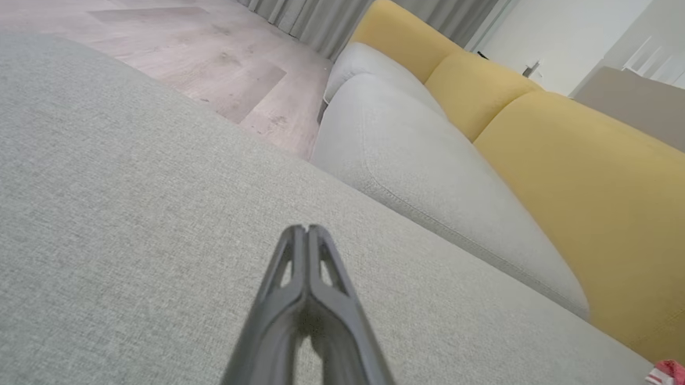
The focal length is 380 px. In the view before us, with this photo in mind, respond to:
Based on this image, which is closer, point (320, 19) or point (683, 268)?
point (683, 268)

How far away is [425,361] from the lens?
9.89 inches

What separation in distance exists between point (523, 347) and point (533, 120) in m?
1.257

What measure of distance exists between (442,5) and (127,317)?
375.0 centimetres

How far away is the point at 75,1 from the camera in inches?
53.93

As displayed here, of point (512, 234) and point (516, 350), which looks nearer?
point (516, 350)

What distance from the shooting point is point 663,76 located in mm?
1693

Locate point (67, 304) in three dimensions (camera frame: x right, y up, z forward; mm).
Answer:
(-117, -48, 149)

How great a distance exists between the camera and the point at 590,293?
2.739 feet

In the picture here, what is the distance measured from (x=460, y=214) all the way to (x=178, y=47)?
1.460 meters

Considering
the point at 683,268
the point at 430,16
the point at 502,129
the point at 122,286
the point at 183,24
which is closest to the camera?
the point at 122,286

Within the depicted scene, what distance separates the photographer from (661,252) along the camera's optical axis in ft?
2.515

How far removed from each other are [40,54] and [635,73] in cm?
200.8

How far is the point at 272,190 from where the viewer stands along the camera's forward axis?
0.319 metres

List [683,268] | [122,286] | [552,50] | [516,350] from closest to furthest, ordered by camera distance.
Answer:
[122,286] < [516,350] < [683,268] < [552,50]

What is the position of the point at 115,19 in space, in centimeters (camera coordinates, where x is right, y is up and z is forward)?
(-91.1, 70.0, 145.4)

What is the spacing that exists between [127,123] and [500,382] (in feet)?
1.113

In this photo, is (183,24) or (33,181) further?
(183,24)

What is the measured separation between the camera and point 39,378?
124 millimetres

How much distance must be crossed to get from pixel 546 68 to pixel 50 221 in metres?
2.378

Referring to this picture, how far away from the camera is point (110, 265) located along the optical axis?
17.5 cm

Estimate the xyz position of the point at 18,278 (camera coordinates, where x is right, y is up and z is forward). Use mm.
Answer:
(-137, -36, 145)

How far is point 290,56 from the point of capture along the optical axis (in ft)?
8.919
